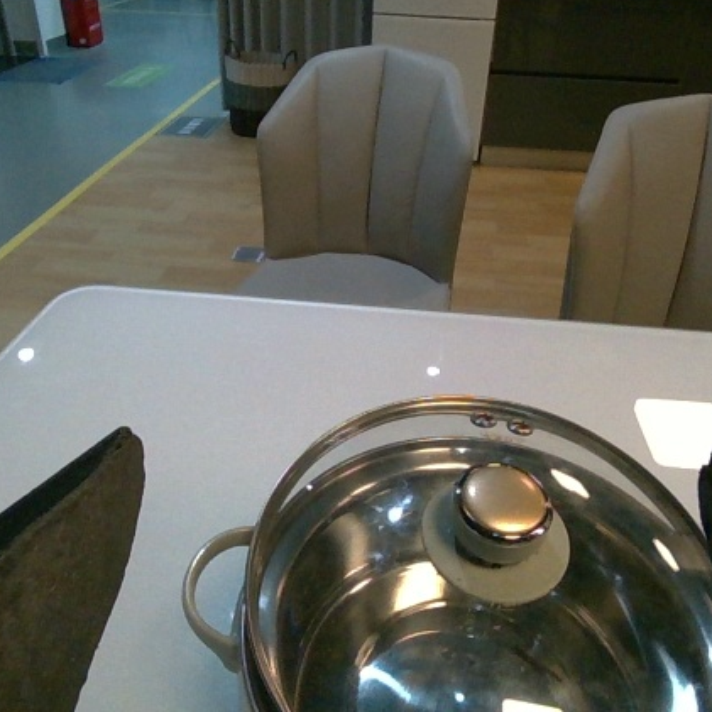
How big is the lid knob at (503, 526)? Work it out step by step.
Physical span ≈ 4.5 cm
Edge pixels: (503, 464), (503, 564)
Span in pixels = 564 - 464 = 100 px
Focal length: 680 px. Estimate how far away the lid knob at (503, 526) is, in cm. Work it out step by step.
Distance from the camera = focal length · physical span / span in pixels = 680 · 4.5 / 100 = 30.6 cm
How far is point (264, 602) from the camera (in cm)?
32.3
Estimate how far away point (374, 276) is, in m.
1.558
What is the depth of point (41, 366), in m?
0.735
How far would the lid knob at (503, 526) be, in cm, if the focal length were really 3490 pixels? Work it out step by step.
Distance from the camera = focal length · physical span / span in pixels = 3490 · 4.5 / 100 = 157.1 cm
